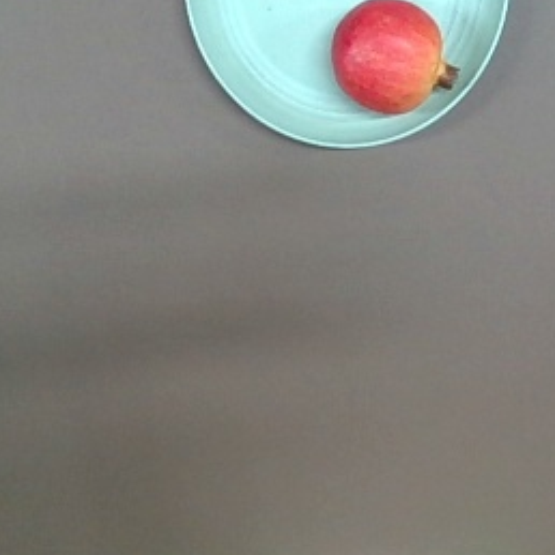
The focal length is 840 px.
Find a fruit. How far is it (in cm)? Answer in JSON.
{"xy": [388, 44], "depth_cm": 53.5}
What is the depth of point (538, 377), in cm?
68.7
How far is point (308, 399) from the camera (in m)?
0.691
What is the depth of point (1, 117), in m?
0.617
